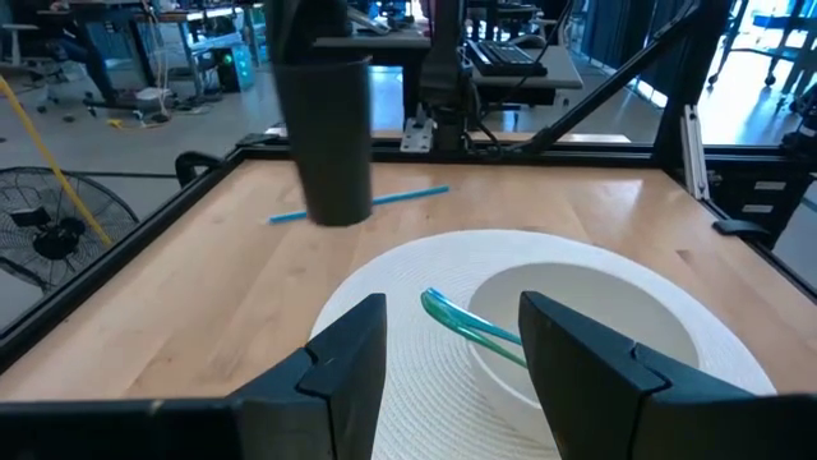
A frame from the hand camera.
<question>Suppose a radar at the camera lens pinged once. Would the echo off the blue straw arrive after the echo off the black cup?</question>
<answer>yes</answer>
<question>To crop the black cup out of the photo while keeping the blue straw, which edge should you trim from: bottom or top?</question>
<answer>top</answer>
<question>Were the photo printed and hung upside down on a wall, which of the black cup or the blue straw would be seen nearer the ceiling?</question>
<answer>the blue straw</answer>
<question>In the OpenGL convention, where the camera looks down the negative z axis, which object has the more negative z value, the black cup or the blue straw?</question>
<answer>the blue straw</answer>
